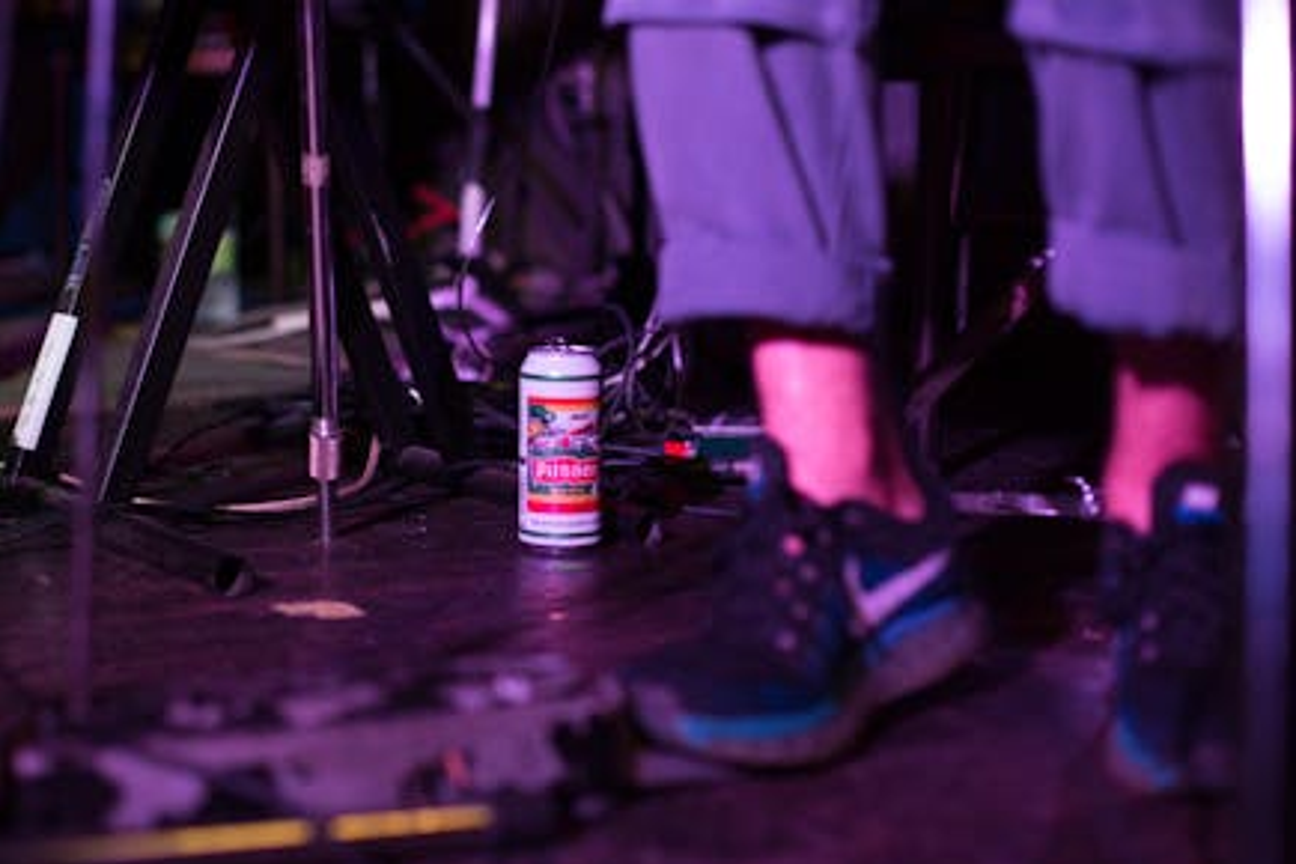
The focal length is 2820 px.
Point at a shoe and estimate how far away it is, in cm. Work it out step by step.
Position in the image: (811, 630)
Edge pixels: (653, 737), (951, 534)
Size in the image = √((951 - 653)² + (737 - 534)²) = 361 px
Real size ≈ 23.0 cm
Distance = focal length · real size / size in the image = 2820 · 23.0 / 361 = 179.7 cm
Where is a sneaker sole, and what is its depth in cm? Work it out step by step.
Position in the image: (850, 716)
Edge pixels: (662, 743), (984, 642)
Size in the image = √((984 - 662)² + (743 - 642)²) = 337 px
Real size ≈ 22.0 cm
Distance = focal length · real size / size in the image = 2820 · 22.0 / 337 = 184.1 cm
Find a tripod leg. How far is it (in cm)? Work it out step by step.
Position in the image: (183, 272)
Edge pixels: (111, 499), (260, 46)
Size in the image = √((260 - 111)² + (499 - 46)²) = 477 px
Real size ≈ 41.4 cm
Distance = focal length · real size / size in the image = 2820 · 41.4 / 477 = 244.8 cm
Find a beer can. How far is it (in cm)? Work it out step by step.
Position in the image: (558, 448)
Edge pixels: (558, 546), (561, 344)
Size in the image = √((561 - 558)² + (546 - 344)²) = 202 px
Real size ≈ 17.3 cm
Distance = focal length · real size / size in the image = 2820 · 17.3 / 202 = 241.5 cm
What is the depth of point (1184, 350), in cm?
183.6
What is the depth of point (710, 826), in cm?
168.7
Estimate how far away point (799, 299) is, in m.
1.800
